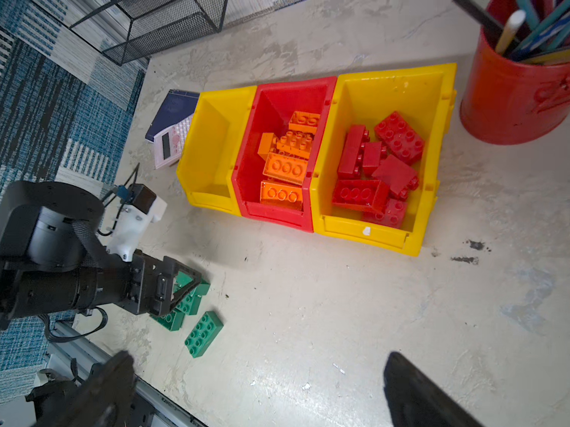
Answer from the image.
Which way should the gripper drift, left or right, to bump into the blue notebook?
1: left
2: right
1
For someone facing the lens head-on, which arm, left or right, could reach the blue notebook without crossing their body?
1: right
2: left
1
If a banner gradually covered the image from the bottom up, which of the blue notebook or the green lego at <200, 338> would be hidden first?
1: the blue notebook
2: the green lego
2
